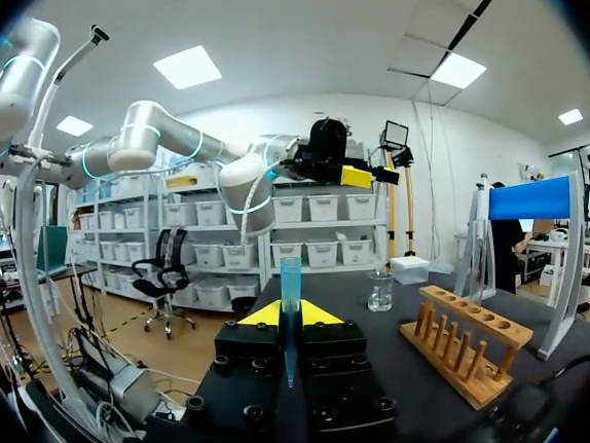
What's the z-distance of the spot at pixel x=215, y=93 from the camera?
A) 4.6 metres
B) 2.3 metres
B

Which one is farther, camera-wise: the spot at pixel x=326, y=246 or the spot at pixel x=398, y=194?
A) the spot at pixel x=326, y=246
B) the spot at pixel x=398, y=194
B

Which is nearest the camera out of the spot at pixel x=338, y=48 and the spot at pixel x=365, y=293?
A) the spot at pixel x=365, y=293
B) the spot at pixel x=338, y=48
A

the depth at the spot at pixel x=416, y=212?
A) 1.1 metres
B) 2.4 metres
B

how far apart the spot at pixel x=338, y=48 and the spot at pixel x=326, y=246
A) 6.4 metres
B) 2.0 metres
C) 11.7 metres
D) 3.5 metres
B

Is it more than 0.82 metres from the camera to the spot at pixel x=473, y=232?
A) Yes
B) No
B

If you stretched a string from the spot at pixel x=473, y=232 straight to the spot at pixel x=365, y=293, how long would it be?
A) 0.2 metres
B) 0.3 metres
B

